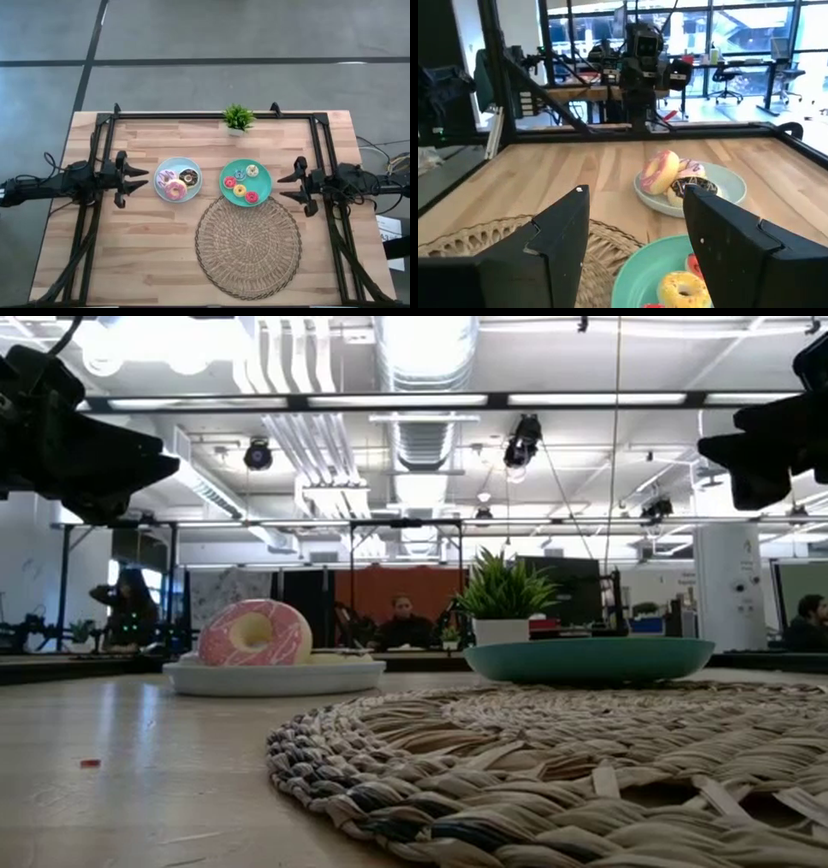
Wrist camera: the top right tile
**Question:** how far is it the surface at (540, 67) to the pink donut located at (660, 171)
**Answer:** About 2.29 meters.

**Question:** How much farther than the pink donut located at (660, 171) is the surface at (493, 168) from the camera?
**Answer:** About 0.16 meters.

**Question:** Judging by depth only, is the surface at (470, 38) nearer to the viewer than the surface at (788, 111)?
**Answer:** Yes.

